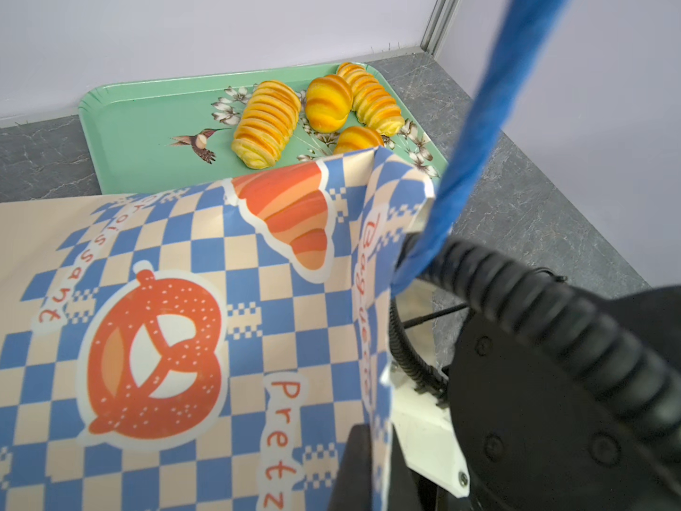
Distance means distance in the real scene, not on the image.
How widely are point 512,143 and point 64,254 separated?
0.676m

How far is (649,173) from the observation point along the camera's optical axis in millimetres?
463

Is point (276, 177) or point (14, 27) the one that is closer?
point (276, 177)

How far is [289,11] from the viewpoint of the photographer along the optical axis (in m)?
0.516

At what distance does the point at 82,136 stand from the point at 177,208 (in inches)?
13.91

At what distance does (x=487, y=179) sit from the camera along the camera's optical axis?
537 millimetres

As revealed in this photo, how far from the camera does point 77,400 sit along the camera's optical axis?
0.148 metres

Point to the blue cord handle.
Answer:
[472, 129]

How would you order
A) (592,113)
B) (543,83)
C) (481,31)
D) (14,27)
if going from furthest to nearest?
(481,31) > (543,83) > (592,113) > (14,27)

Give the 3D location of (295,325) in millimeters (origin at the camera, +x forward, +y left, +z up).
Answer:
(143, 19, -29)

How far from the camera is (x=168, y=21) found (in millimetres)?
443

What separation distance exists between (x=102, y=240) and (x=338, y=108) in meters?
0.374

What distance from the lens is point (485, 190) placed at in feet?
1.719

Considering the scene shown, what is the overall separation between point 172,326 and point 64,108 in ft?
1.449

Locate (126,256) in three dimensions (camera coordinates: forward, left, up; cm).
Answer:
(16.6, 10.4, -0.1)

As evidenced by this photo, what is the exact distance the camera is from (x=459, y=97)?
0.640m

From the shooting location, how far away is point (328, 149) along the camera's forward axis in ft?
1.571

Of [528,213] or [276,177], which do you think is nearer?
[276,177]
